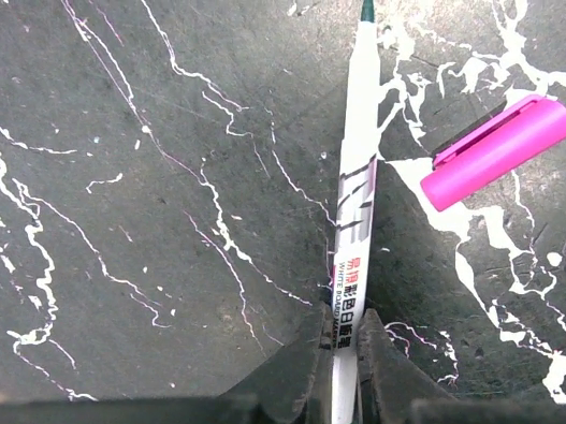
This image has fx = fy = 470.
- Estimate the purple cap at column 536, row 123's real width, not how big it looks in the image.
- The real width of the purple cap at column 536, row 123 is roughly 1.4 cm.
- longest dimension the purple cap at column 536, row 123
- Taking its longest dimension, the purple cap at column 536, row 123 measures about 4.1 cm.
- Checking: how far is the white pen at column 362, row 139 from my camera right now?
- In camera coordinates, the white pen at column 362, row 139 has a depth of 12.2 cm.
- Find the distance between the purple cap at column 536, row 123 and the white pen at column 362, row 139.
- The 3D distance between the purple cap at column 536, row 123 and the white pen at column 362, row 139 comes to 4.5 cm.
